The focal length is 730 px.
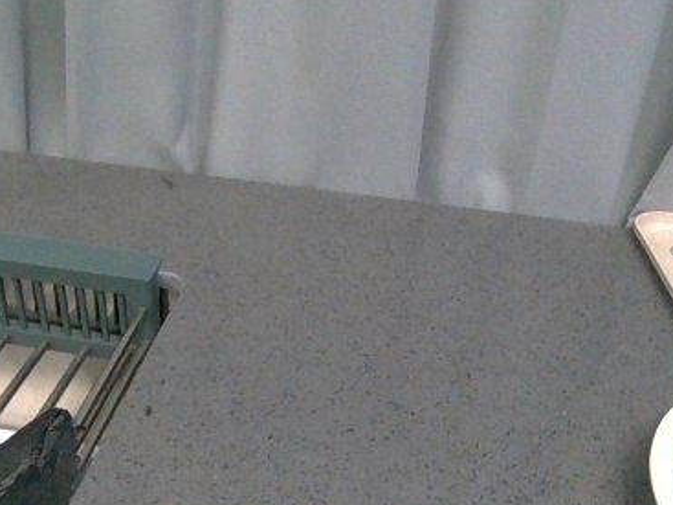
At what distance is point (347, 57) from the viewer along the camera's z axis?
638 millimetres

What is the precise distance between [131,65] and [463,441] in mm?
448

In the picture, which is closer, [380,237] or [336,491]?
[336,491]

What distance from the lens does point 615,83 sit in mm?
628

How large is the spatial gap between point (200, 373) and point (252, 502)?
0.116 m

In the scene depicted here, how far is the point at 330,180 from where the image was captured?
70.0 centimetres

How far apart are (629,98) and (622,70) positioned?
0.026 m

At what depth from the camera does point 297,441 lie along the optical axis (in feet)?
1.380

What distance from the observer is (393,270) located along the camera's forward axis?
23.68 inches

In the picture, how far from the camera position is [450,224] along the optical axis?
0.678 meters

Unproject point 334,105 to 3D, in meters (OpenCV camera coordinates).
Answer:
(-0.002, -0.129, 0.660)

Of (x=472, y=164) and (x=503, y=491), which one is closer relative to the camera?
(x=503, y=491)

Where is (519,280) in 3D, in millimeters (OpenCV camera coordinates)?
(149, 23, 604)

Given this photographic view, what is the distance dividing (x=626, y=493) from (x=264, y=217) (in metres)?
0.379

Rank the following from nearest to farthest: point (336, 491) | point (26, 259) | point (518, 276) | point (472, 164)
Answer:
point (336, 491)
point (26, 259)
point (518, 276)
point (472, 164)

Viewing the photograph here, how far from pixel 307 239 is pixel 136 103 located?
21.1 cm

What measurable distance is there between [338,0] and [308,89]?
3.13 inches

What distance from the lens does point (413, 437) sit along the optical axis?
1.416ft

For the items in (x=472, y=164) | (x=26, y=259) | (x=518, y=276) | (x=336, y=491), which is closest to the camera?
(x=336, y=491)

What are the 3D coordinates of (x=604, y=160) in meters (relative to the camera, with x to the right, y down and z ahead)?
(0.237, -0.080, 0.665)

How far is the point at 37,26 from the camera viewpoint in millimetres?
669

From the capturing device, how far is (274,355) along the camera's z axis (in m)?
0.492

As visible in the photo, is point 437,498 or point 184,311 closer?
point 437,498
